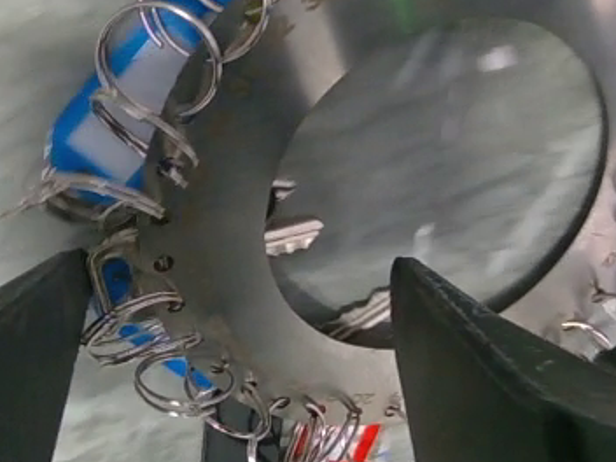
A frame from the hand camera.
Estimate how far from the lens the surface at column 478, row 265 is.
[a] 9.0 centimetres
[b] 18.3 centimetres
[b]
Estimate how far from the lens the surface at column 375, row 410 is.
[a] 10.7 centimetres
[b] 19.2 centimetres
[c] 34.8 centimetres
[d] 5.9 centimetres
[b]
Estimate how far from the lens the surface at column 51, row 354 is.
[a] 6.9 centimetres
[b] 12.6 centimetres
[b]
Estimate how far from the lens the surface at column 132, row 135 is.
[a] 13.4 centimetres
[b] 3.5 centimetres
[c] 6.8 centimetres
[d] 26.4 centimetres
[a]
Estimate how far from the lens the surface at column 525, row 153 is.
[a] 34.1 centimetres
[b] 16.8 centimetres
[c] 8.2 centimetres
[b]
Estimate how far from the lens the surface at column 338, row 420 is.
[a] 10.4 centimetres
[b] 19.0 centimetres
[b]
